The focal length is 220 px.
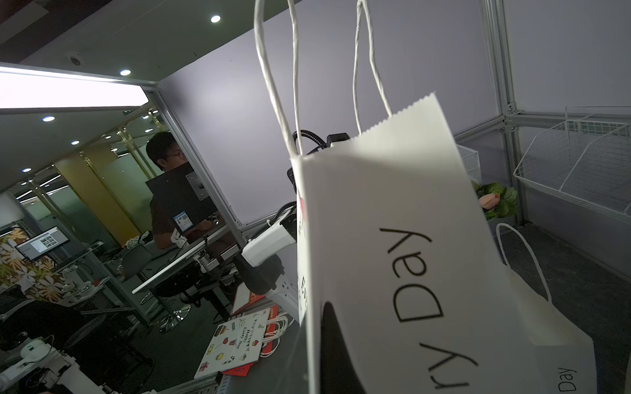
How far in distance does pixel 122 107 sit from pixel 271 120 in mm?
385

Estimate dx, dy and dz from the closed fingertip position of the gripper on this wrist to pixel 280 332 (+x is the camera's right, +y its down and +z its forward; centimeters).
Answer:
(-14.1, 45.8, 75.9)

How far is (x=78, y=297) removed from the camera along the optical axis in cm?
230.3

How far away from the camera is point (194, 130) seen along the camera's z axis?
75.4 centimetres

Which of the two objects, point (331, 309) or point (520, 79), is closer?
point (331, 309)

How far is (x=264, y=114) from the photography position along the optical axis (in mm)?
736

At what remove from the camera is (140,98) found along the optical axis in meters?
0.60

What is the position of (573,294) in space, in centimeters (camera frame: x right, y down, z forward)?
(66.2, 24.8, 56.9)

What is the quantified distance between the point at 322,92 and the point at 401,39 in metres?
0.27

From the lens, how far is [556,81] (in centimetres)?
55.0

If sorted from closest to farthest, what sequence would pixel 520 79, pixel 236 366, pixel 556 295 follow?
pixel 556 295, pixel 520 79, pixel 236 366

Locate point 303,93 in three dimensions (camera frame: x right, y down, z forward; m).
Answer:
(-0.044, -0.297, 0.714)

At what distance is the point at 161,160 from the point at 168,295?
0.85m

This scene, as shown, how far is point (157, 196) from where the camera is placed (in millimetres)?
826

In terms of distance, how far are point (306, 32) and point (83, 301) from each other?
126.27 inches

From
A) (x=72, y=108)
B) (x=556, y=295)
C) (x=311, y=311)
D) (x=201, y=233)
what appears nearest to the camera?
(x=311, y=311)

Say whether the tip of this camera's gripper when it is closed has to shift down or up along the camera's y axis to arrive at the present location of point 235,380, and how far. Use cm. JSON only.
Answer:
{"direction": "down", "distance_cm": 56.2}

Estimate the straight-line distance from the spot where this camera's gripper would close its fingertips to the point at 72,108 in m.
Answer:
0.62

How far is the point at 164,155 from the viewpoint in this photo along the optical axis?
1.29m

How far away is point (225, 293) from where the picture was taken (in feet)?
4.74

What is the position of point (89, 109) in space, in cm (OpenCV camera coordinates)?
(-48.1, -16.2, 46.6)

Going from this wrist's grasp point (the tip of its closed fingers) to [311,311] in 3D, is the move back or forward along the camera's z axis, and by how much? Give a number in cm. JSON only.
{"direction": "back", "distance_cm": 1.7}

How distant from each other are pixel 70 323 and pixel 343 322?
321.2 centimetres

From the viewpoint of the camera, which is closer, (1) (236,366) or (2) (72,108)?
(2) (72,108)

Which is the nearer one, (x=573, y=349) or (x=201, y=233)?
(x=573, y=349)

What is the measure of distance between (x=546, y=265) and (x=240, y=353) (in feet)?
3.46

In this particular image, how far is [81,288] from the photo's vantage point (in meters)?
2.39
